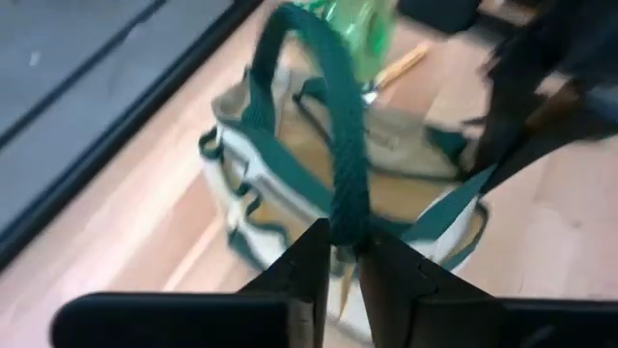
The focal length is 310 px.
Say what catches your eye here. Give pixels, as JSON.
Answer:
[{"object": "green strap", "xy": [347, 145]}]

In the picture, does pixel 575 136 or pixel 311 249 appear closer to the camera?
pixel 311 249

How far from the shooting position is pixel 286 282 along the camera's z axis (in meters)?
0.062

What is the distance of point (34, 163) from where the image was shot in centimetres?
131.3

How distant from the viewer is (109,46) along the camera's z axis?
1.588m

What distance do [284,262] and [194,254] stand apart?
0.881ft

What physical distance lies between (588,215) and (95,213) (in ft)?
1.692

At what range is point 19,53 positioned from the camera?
61.98 inches

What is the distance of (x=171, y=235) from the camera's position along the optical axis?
0.317 meters

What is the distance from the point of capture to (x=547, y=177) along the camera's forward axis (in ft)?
1.109

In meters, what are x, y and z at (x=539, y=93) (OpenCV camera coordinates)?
(0.128, -0.047, 0.174)

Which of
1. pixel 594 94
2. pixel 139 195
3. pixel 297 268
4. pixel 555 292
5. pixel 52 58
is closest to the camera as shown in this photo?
pixel 297 268

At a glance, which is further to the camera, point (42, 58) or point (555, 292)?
point (42, 58)

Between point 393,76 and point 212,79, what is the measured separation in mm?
232

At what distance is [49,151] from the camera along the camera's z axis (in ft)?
4.393

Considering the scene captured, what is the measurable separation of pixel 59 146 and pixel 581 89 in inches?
67.69

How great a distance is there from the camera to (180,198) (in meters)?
0.334

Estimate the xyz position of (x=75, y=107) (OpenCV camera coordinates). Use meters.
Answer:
(-1.094, -0.321, 1.433)
